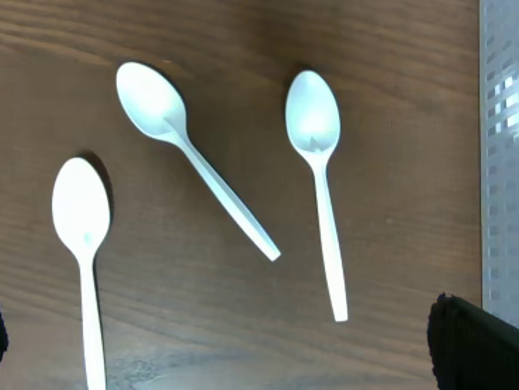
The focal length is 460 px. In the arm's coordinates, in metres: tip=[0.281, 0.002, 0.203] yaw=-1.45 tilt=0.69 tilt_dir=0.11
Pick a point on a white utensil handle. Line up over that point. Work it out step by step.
White utensil handle: at (324, 200)
Where the gripper would land: (204, 286)
Error right in the picture ≈ 0.082 m
Error up in the picture ≈ 0.058 m
Picture right, in the arm's axes = (cos(yaw), sin(yaw)) = (cos(-1.45), sin(-1.45)) = (0.121, -0.993)
Picture up, in the arm's axes = (-sin(yaw), cos(yaw)) = (0.993, 0.121)
Move = error right × picture right + error up × picture up = 0.082 × (0.121, -0.993) + 0.058 × (0.993, 0.121) = (0.068, -0.074) m
Goal = tip + move = (0.281, 0.002) + (0.068, -0.074) = (0.349, -0.072) m
Length of the move = √(0.068² + (-0.074)²) = 0.100 m
Lined up to begin with (within 0.02 m)? 0.100 ≥ 0.02, so no
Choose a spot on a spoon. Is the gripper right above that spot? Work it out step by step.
Spoon: at (152, 102)
Where the gripper would land: (204, 286)
Error right in the picture ≈ -0.037 m
Error up in the picture ≈ 0.124 m
Picture right, in the arm's axes = (cos(yaw), sin(yaw)) = (cos(-1.45), sin(-1.45)) = (0.121, -0.993)
Picture up, in the arm's axes = (-sin(yaw), cos(yaw)) = (0.993, 0.121)
Move = error right × picture right + error up × picture up = -0.037 × (0.121, -0.993) + 0.124 × (0.993, 0.121) = (0.119, 0.052) m
Goal = tip + move = (0.281, 0.002) + (0.119, 0.052) = (0.400, 0.054) m
Length of the move = √(0.119² + 0.052²) = 0.130 m
Lined up (within 0.02 m)? 0.130 ≥ 0.02, so no
